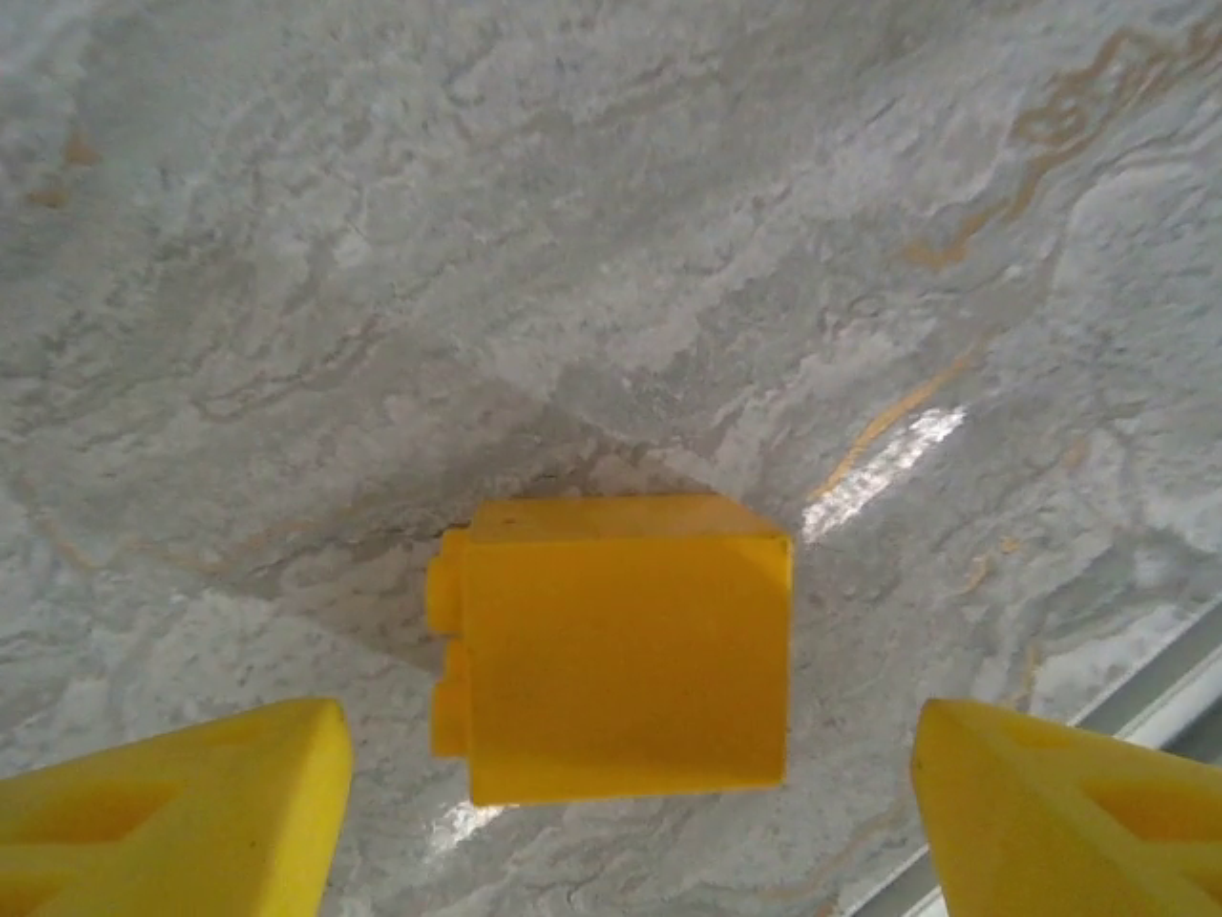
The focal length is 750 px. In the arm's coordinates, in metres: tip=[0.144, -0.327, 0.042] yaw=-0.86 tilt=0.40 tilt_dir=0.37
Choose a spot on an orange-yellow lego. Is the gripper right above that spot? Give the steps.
Orange-yellow lego: at (621, 640)
Where the gripper would land: (630, 741)
Gap right in the image ~ -0.001 m
Gap up in the image ~ 0.014 m
Image right, in the arm's axes = (cos(yaw), sin(yaw)) = (cos(-0.86), sin(-0.86)) = (0.652, -0.758)
Image up, in the arm's axes = (-sin(yaw), cos(yaw)) = (0.758, 0.652)
Move = gap right * image right + gap up * image up = -0.001 * (0.652, -0.758) + 0.014 * (0.758, 0.652) = (0.010, 0.010) m
Target = tip + move = (0.144, -0.327) + (0.010, 0.010) = (0.154, -0.317) m
Distance to move = sqrt(0.010**2 + 0.010**2) = 0.014 m
Lined up (within 0.02 m)? 0.014 < 0.02, so yes
